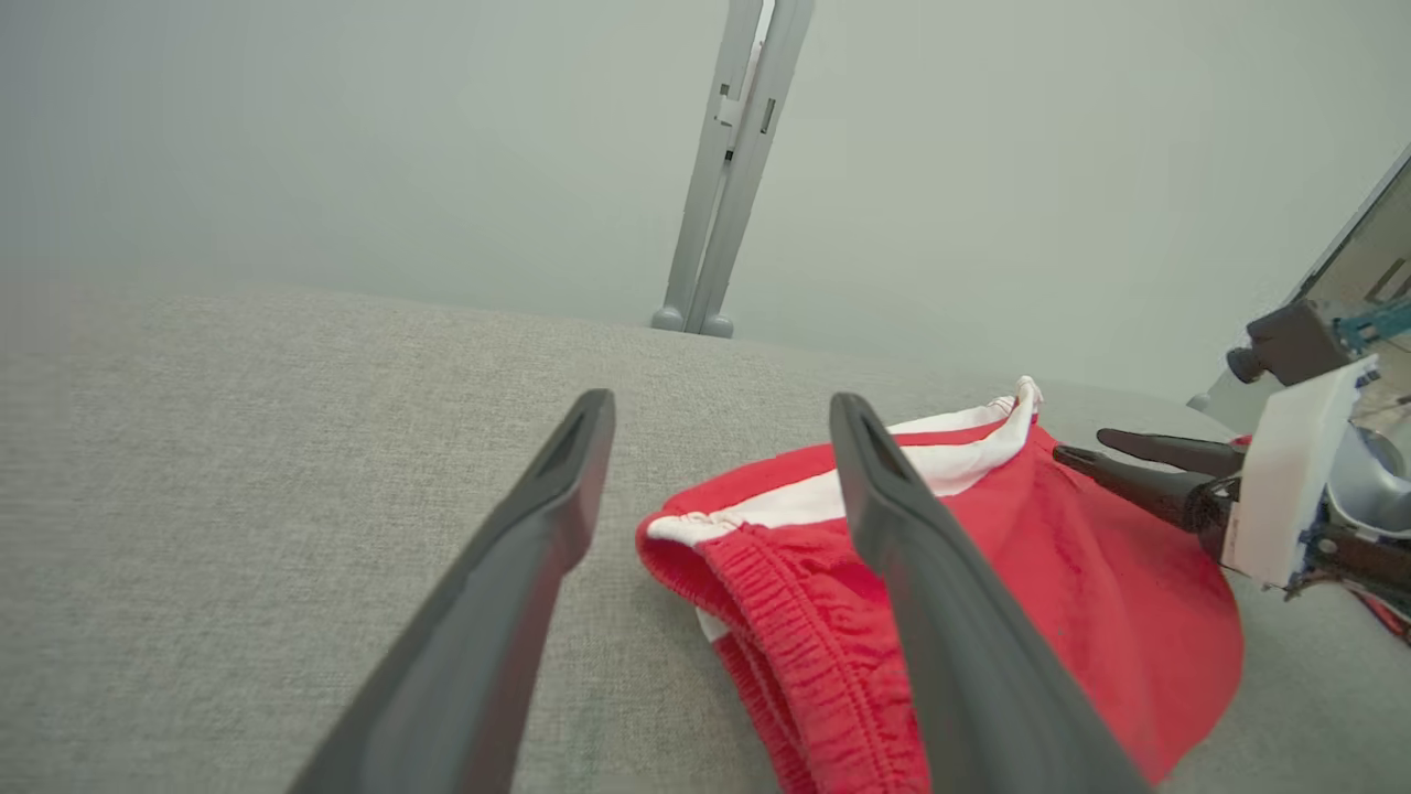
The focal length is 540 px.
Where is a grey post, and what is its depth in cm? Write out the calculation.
Location: (741, 167)
Endpoints: (696, 155), (763, 171)
Apparent size = √((763 − 696)² + (171 − 155)²) = 69 px
Physical size ≈ 7.8 cm
Distance from the camera = focal length × physical size ÷ apparent size = 540 × 7.8 ÷ 69 = 61.0 cm
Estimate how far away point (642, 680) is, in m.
0.17
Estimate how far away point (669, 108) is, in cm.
55.8
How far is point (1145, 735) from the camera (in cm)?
18.5
